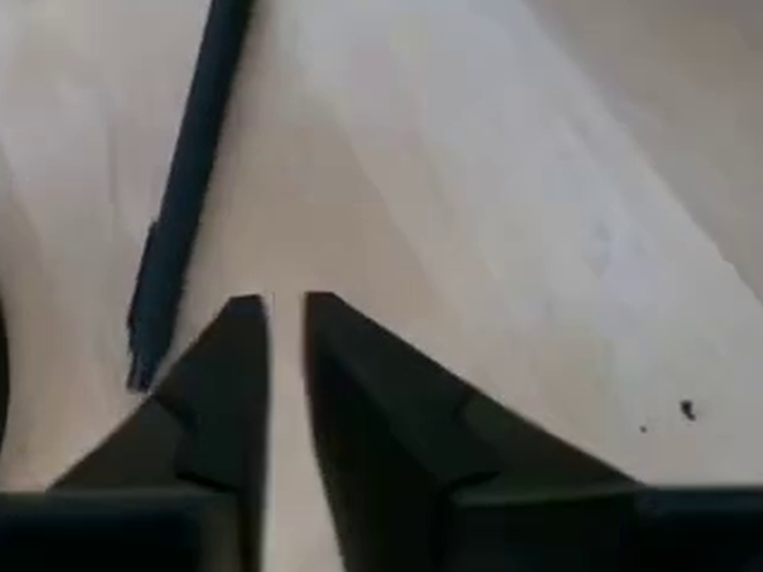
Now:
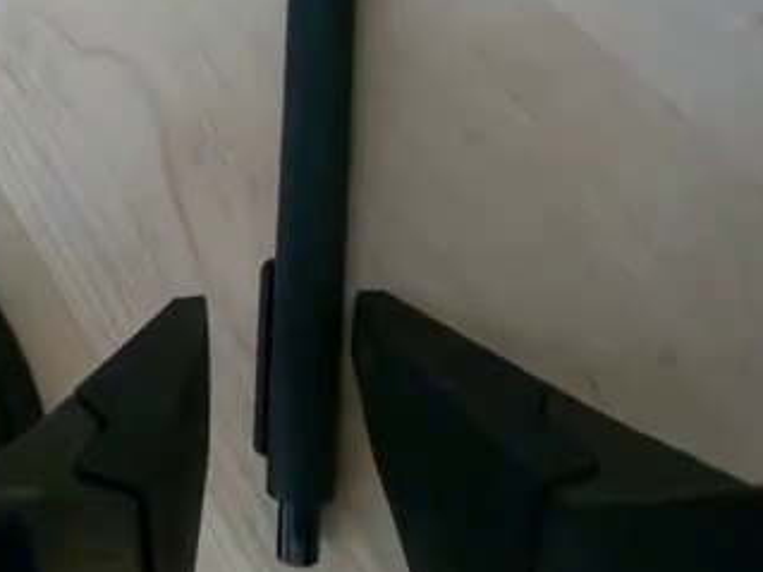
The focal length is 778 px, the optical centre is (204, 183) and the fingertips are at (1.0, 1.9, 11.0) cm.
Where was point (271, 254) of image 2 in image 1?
[156, 219]
